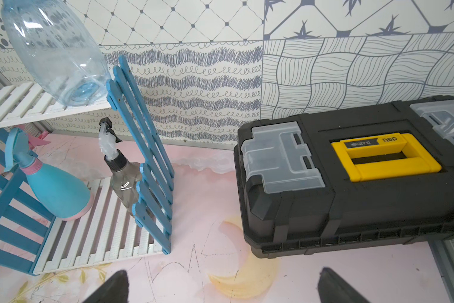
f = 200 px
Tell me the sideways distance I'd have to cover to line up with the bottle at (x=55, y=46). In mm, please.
Left 194 millimetres.
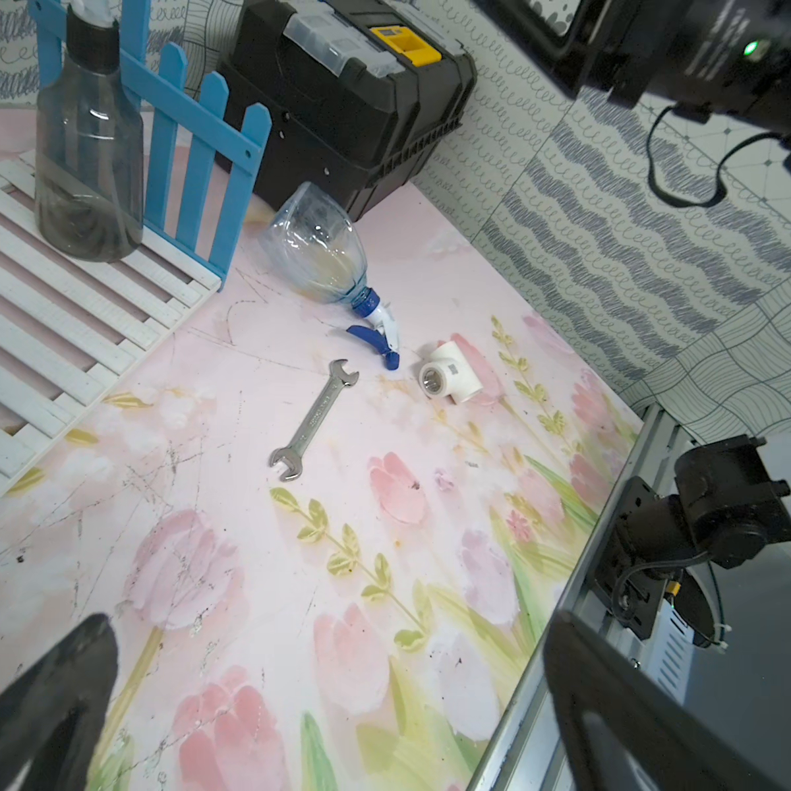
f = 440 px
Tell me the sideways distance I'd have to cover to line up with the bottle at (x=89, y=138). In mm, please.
Left 167 millimetres.
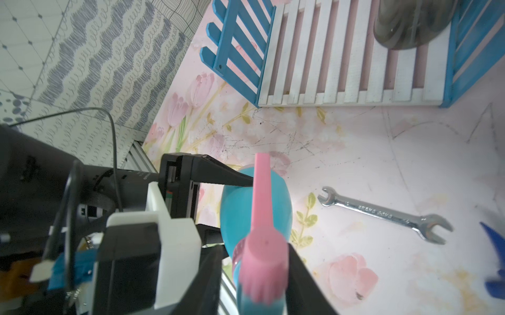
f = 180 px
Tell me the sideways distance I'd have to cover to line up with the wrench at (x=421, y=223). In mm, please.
Right 217 millimetres.
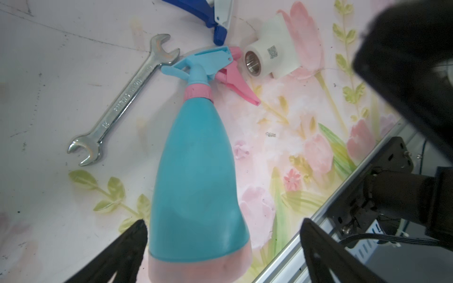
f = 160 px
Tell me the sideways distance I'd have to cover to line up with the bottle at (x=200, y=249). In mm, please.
Left 14 millimetres.
